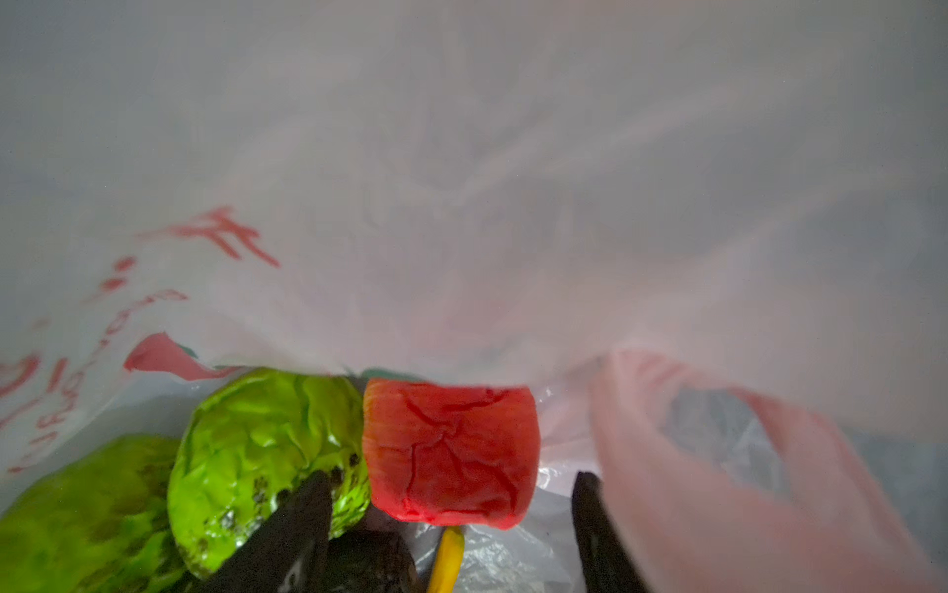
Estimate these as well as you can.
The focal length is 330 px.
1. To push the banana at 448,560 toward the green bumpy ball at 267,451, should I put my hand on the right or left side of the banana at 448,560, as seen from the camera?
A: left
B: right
B
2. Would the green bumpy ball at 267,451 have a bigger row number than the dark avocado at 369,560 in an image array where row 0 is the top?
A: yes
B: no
B
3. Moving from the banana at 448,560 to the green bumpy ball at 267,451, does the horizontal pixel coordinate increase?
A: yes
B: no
B
